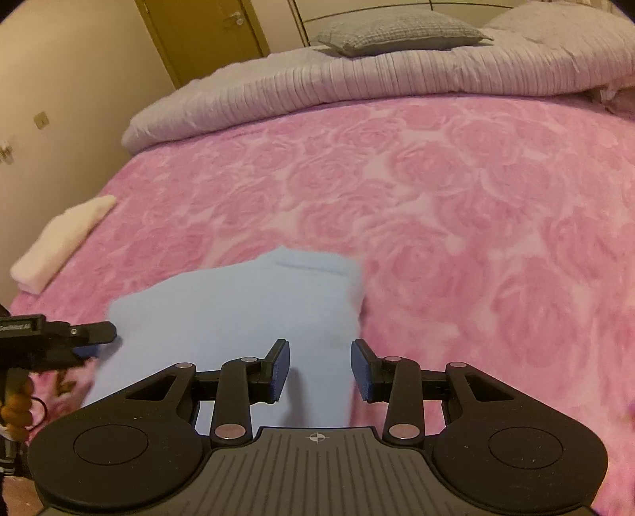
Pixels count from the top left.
Input: Say the depth of pixel (258,34). Report lengths in cm.
Output: about 148.5 centimeters
Input: How far is pixel (140,65) from me, looking through this camera in cm?
Output: about 146.5 centimeters
Input: Estimate the real-world distance between pixel (126,323) and pixel (427,143). Report lengths in cm.
Output: about 46.6 centimeters
